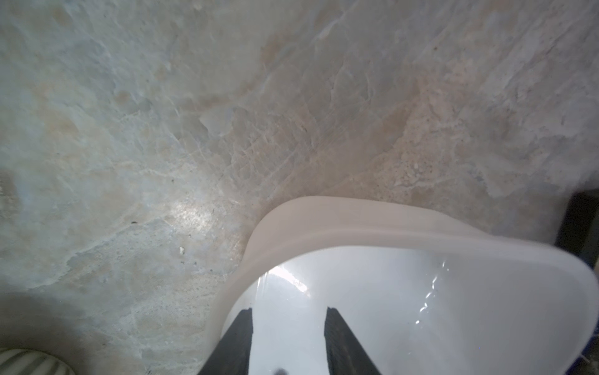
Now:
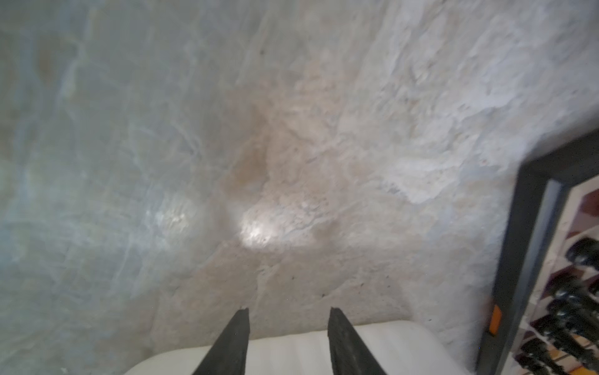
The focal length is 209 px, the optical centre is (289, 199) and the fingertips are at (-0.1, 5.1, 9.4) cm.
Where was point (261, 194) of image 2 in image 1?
[392, 146]
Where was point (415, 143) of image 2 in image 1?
[504, 144]
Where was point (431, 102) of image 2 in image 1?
[523, 117]
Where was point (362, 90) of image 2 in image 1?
[482, 93]
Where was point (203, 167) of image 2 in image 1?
[367, 111]
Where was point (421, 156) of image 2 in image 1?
[505, 157]
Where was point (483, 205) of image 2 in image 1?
[539, 219]
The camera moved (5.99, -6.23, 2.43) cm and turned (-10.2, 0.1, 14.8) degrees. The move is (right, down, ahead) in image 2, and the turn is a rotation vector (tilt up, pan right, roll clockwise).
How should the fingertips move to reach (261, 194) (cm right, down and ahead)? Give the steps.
In image 1: (392, 146)
Lens distortion: small
Corrected for the turn = (392, 146) rotated by (10.2, -0.1, -14.8) degrees = (376, 77)
Shift in y = 77 - 194 = -117 px
Pixels from centre = 77 - 199 = -122 px
Depth = (focal length * move down - pixels from centre * move ahead) / shift = (209 * (-6.23) - (-122) * 2.43) / (-117) = (-1302.07 - (-296.46)) / (-117) = -1005.61 / (-117) = 8.6 cm
Right of the camera = (x - centre x) * depth / focal length = (261 - 289) * 8.6 / 209 = -1.2 cm
Down from the camera = (y - centre y) * depth / focal length = (194 - 199) * 8.6 / 209 = -0.2 cm
From the fingertips = (right, down, depth) - fingertips = (-1.2, -0.2, 8.6) - (-0.1, 5.1, 9.4) = (-1.1, -5.3, -0.8) cm
Between the fingers? no
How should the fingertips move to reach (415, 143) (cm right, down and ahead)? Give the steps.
In image 1: (504, 144)
Lens distortion: small
Corrected for the turn = (504, 144) rotated by (10.2, -0.1, -14.8) degrees = (495, 42)
Shift in y = 42 - 143 = -101 px
Pixels from centre = 42 - 199 = -157 px
Depth = (focal length * move down - pixels from centre * move ahead) / shift = (209 * (-6.23) - (-157) * 2.43) / (-101) = (-1302.07 - (-381.51)) / (-101) = -920.56 / (-101) = 9.1 cm
Right of the camera = (x - centre x) * depth / focal length = (415 - 289) * 9.1 / 209 = 5.5 cm
Down from the camera = (y - centre y) * depth / focal length = (143 - 199) * 9.1 / 209 = -2.4 cm
From the fingertips = (right, down, depth) - fingertips = (5.5, -2.4, 9.1) - (-0.1, 5.1, 9.4) = (5.6, -7.5, -0.3) cm
Between the fingers? no
